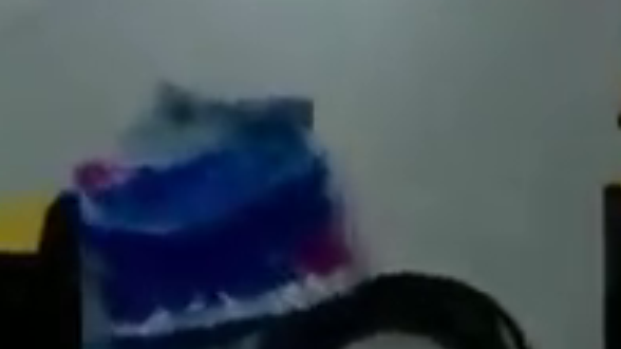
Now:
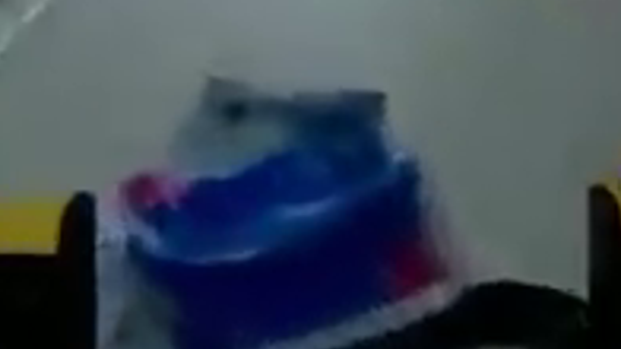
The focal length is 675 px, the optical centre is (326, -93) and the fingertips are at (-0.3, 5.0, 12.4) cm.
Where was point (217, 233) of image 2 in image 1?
[151, 210]
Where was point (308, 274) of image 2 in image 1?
[225, 252]
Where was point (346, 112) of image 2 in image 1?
[278, 117]
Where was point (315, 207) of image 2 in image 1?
[237, 195]
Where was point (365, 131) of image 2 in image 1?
[292, 134]
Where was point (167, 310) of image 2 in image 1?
[100, 273]
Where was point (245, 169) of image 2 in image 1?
[184, 162]
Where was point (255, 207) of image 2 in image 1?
[187, 193]
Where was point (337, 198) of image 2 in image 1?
[257, 188]
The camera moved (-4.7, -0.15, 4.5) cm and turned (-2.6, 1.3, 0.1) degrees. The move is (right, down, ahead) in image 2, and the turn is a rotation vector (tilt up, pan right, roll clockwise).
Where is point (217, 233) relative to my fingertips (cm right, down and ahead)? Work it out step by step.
Match in image 1: (151, 210)
Lens distortion: too large to triangulate
Depth ≈ 25.5 cm
Right of the camera ≈ -4.6 cm
Down from the camera ≈ 13.6 cm
Offset = (right, down, depth) - fingertips = (-4.6, 13.6, 25.5) - (-0.3, 5.0, 12.4) = (-4.3, 8.6, 13.1) cm
Between the fingers? no
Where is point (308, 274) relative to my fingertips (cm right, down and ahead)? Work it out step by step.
Match in image 1: (225, 252)
Lens distortion: too large to triangulate
Depth ≈ 25.2 cm
Right of the camera ≈ -0.7 cm
Down from the camera ≈ 15.3 cm
Offset = (right, down, depth) - fingertips = (-0.7, 15.3, 25.2) - (-0.3, 5.0, 12.4) = (-0.4, 10.3, 12.8) cm
Between the fingers? no
